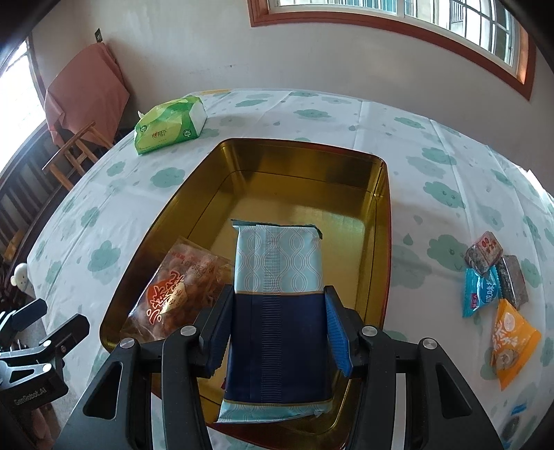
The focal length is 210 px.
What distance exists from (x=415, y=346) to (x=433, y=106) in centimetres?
116.5

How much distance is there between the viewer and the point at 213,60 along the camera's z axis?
0.970 meters

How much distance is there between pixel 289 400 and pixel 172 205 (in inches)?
6.65

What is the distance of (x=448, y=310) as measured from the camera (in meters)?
0.135

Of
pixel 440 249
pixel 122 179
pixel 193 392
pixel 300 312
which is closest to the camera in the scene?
pixel 193 392

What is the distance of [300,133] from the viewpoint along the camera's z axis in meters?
0.302

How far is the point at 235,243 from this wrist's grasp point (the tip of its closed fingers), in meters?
0.083

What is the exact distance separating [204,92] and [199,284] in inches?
25.12

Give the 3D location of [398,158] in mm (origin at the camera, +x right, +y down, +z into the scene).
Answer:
(171, -109, 254)

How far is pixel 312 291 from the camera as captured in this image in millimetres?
110

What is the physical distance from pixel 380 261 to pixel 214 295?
12.0 centimetres

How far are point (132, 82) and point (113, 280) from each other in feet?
7.247

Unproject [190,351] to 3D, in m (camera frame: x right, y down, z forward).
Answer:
(-0.032, 0.043, 0.065)

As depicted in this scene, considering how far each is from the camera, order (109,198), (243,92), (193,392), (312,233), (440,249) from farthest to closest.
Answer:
(243,92) → (109,198) → (440,249) → (312,233) → (193,392)

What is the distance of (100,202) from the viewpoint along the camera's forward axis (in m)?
0.269

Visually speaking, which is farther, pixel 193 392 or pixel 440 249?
pixel 440 249

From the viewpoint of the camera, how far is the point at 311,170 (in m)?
0.221

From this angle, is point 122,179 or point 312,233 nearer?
point 312,233

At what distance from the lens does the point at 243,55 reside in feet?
2.968

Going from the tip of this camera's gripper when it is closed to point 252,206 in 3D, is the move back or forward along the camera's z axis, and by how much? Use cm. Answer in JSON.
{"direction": "forward", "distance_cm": 9.1}

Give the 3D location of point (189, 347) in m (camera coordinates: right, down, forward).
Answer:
(-0.033, 0.042, 0.066)

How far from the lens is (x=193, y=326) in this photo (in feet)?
0.251

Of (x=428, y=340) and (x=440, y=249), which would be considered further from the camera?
(x=440, y=249)

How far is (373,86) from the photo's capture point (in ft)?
2.592

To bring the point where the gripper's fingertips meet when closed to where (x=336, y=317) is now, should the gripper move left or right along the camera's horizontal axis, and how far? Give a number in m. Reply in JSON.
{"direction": "right", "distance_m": 0.025}

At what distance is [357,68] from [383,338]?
1144 mm

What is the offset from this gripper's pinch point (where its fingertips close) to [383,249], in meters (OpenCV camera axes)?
(0.073, -0.026, 0.008)
